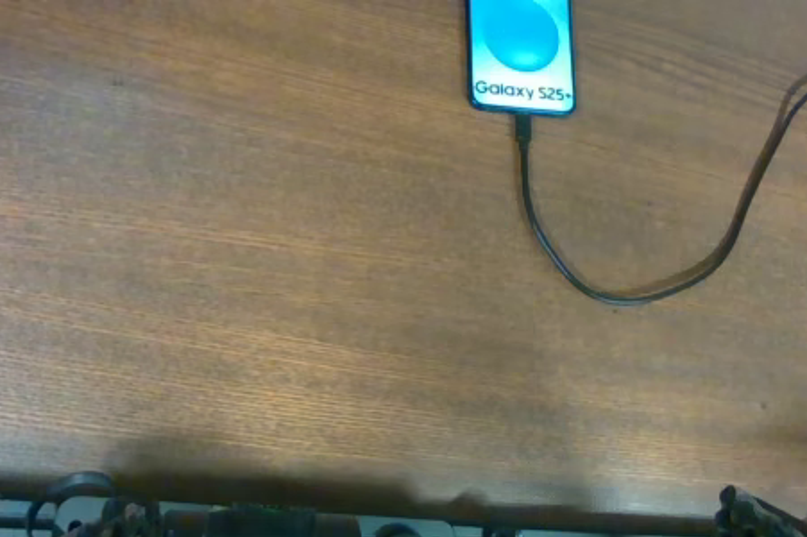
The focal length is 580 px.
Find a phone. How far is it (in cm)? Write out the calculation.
Pixel: (521, 29)
Opposite edges: (469, 58), (573, 58)
Size in pixels = 573 - 469 = 104 px
Real size ≈ 7.4 cm
Distance = focal length · real size / size in pixels = 580 · 7.4 / 104 = 41.3 cm
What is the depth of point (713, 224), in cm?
42.7
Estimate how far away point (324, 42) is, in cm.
36.9
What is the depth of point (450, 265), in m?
0.37
